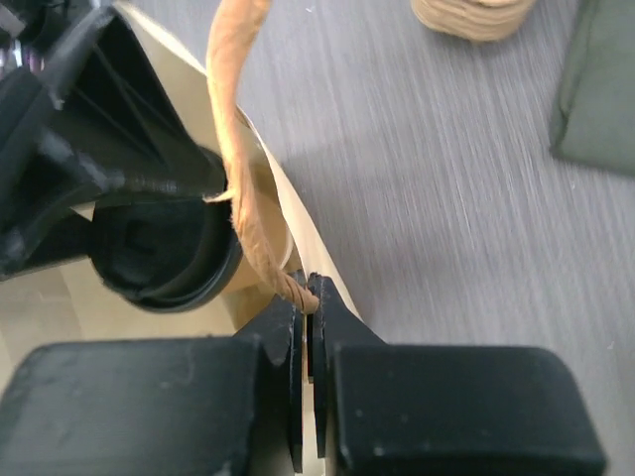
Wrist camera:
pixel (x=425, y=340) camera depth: 39 centimetres.
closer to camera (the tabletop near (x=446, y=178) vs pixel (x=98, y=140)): Pixel (x=98, y=140).
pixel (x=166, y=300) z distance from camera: 19 centimetres.
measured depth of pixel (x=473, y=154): 39 centimetres.
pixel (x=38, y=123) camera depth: 9 centimetres.
